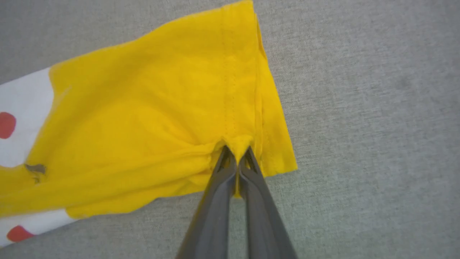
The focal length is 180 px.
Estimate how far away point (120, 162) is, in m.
0.12
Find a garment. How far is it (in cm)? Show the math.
Position in the image: (161, 118)
Edge pixels: (107, 47), (147, 203)
Apparent size = sqrt((147 - 107)^2 + (203 - 47)^2) = 161 px
Physical size ≈ 11.1 cm
Depth = focal length * physical size / apparent size = 180 * 11.1 / 161 = 12.4 cm
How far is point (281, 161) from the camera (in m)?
0.10
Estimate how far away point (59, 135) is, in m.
0.12
